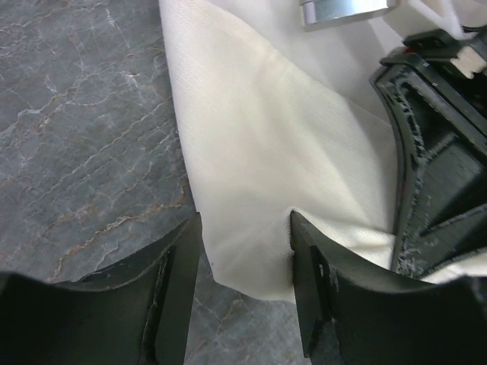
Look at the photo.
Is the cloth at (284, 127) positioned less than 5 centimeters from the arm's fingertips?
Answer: No
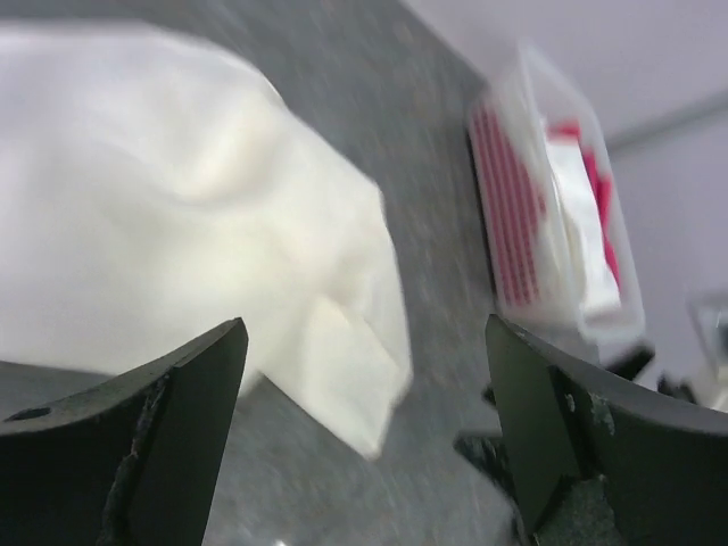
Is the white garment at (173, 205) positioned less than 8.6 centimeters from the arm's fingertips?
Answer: No
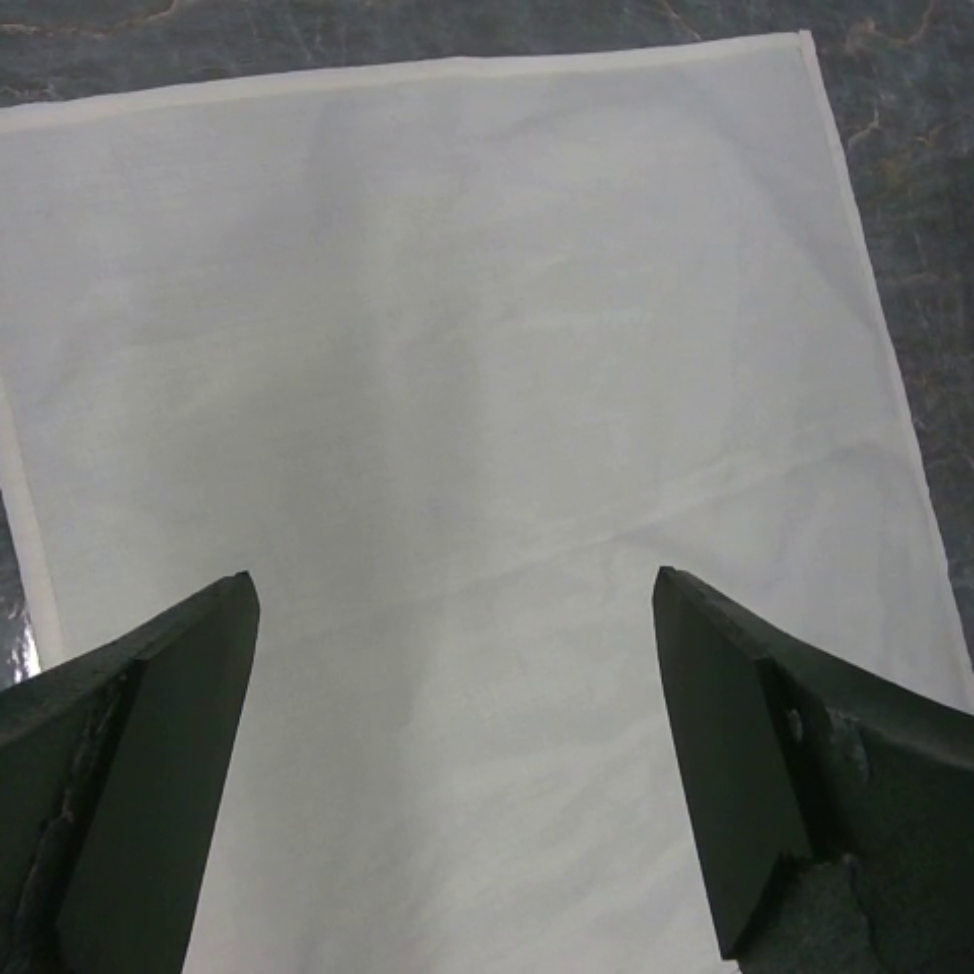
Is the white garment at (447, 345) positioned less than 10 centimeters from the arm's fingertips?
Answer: No
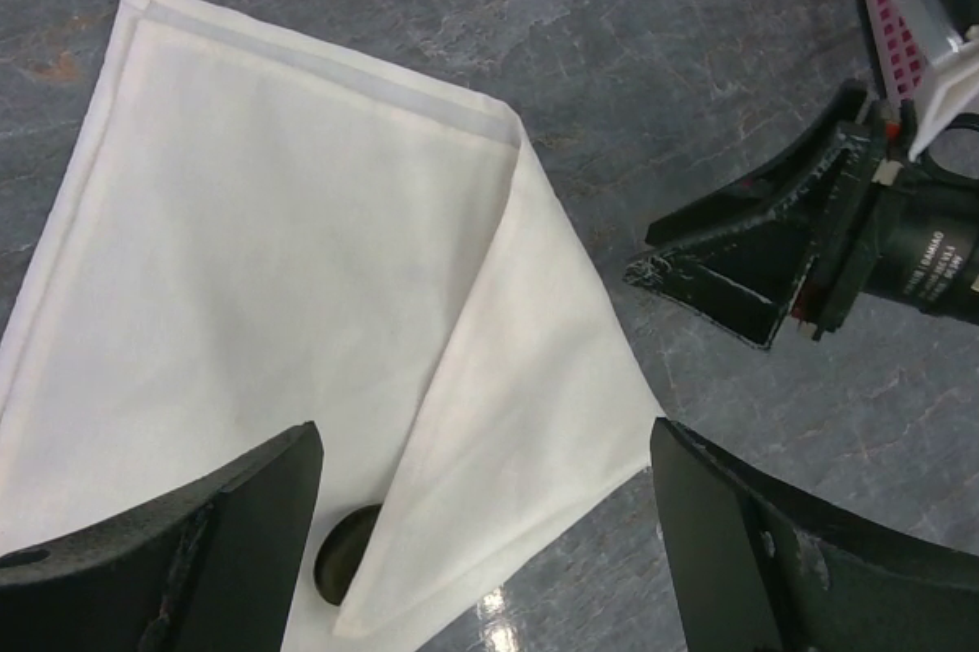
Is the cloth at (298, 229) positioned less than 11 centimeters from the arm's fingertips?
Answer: No
